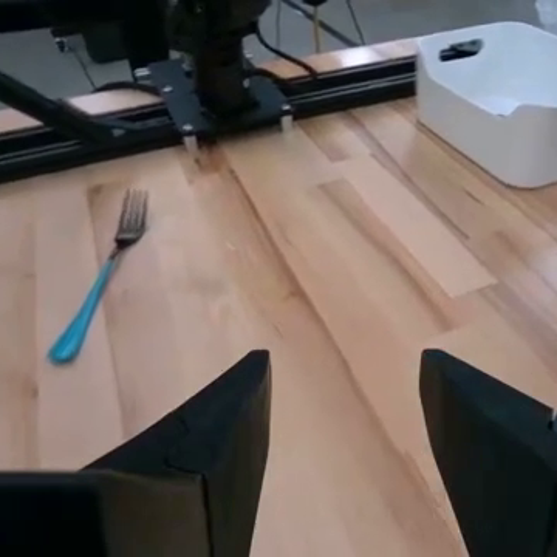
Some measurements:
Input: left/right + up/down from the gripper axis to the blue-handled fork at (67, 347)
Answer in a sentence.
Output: Aligning the claw with the blue-handled fork at (67, 347) in the gripper frame takes 6.6 inches left and 4.0 inches down.
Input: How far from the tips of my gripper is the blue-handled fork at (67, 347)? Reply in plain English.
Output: Straight-line range from the fingertips to the blue-handled fork: 10.9 inches.
